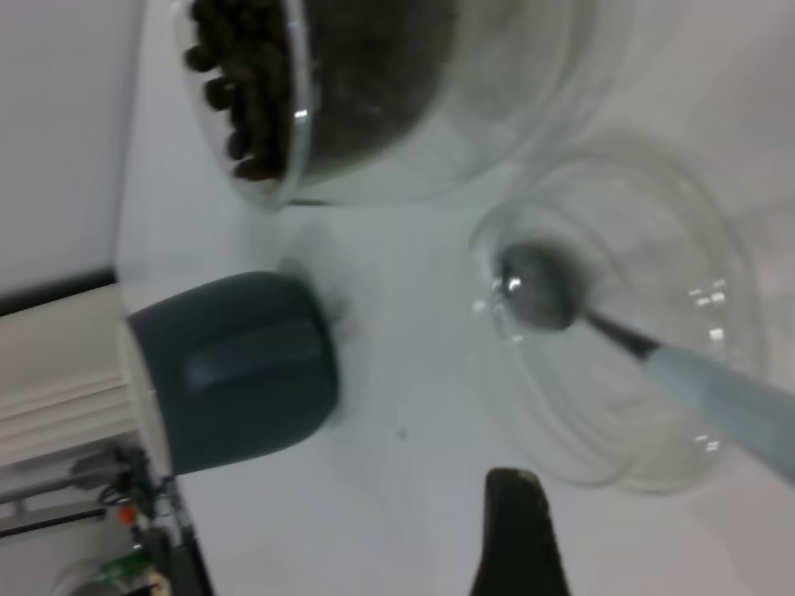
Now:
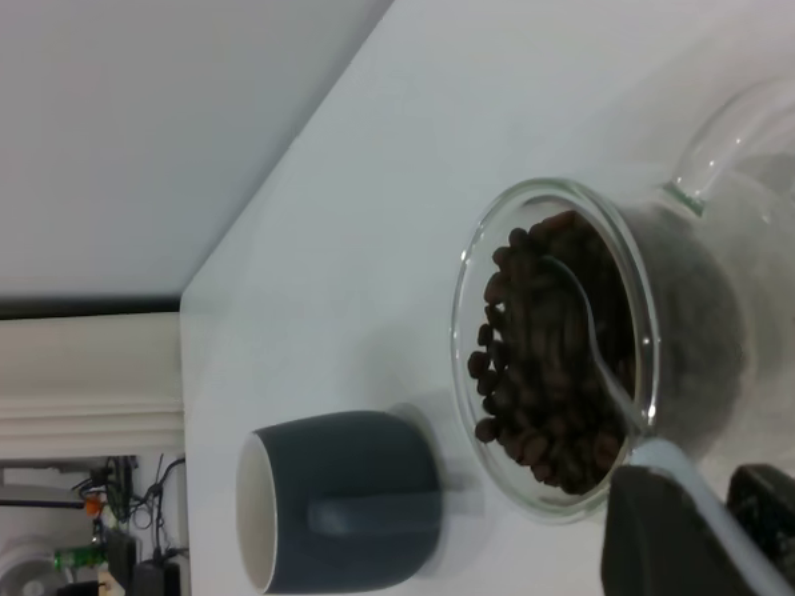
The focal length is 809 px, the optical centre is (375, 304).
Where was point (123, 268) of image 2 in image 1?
[40, 248]
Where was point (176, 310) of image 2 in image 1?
[115, 280]
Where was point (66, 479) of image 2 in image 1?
[89, 493]
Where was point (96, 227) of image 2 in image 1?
out of view
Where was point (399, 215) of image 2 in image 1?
hidden
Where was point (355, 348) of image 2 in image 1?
[235, 231]
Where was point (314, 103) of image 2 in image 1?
[140, 1]
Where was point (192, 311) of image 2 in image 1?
[125, 275]
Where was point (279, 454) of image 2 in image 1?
[145, 330]
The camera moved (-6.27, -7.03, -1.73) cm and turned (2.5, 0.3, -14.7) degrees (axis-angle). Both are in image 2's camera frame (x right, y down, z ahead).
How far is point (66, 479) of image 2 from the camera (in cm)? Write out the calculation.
Match in image 1: (89, 493)
Lens distortion: small
Without the rotation = (89, 493) rotated by (-2.5, -0.3, 14.7) degrees = (38, 450)
Shift in y = 450 − 479 = -29 px
Pixels from centre = 450 − 304 = 146 px
Depth = (focal length × move down − pixels from centre × move ahead) ÷ shift = (809 × (-7.03) − 146 × (-1.73)) ÷ (-29) = (-5687.27 − (-252.58)) ÷ (-29) = -5434.69 ÷ (-29) = 187.4 cm
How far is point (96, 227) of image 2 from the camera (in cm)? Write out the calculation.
Match in image 1: out of view, so can't triangulate
Estimated depth ≈ 75.8 cm
